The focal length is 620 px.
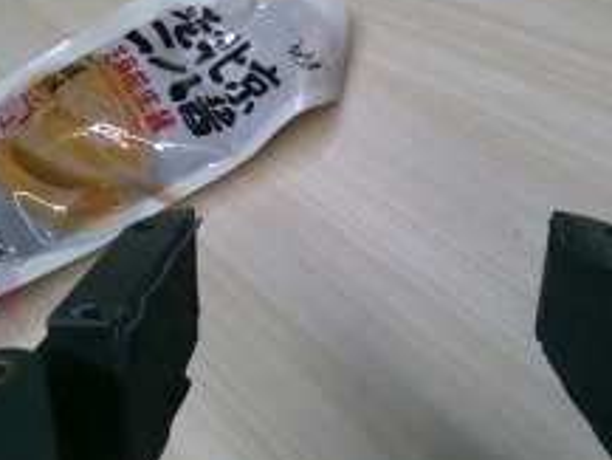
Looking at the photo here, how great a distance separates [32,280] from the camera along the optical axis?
0.620 ft

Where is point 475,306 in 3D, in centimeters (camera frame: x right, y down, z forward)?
(4.3, 1.9, 15.5)

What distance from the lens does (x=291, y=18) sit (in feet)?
0.68

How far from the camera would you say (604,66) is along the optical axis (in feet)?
0.60

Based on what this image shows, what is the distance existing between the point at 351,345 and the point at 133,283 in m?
0.09

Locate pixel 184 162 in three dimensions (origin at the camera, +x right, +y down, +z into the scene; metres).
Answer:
(-0.037, -0.021, 0.187)

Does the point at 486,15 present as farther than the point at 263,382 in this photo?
Yes

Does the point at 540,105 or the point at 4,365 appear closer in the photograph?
the point at 4,365

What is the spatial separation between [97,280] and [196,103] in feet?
0.42

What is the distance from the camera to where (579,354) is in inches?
3.45

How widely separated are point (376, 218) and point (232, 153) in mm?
50

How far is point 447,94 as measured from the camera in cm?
19.0

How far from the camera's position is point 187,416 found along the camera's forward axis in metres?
0.16

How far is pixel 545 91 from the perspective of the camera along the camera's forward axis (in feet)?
0.60

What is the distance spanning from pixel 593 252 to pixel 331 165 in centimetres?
10.8

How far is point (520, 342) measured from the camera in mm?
148

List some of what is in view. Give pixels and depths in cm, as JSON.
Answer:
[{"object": "pouch", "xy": [108, 134], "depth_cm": 18.7}]

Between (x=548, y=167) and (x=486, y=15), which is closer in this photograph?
(x=548, y=167)
